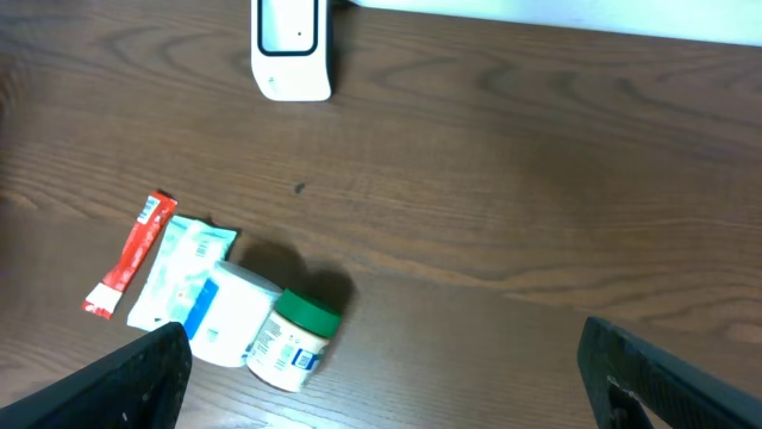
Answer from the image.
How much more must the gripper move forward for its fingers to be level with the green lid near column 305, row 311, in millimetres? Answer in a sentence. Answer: Depth-wise, along the approach, the green lid near column 305, row 311 lies in front of the fingers by 230 mm.
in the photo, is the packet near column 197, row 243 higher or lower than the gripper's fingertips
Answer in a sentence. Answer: In the photo, the packet near column 197, row 243 appears higher than the gripper's fingertips.
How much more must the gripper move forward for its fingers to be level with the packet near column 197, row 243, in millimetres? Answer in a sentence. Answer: Depth-wise, along the approach, the packet near column 197, row 243 lies in front of the fingers by 314 mm.
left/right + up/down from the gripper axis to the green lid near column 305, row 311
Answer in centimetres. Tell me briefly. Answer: It's 7.2 cm left and 17.2 cm down.
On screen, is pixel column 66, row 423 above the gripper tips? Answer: No.
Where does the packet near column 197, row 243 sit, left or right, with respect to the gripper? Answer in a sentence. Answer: With the gripper as reference, the packet near column 197, row 243 sits to the left.
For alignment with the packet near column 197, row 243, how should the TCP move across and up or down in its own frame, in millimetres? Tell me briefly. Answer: You'd move 209 mm left and 145 mm down.
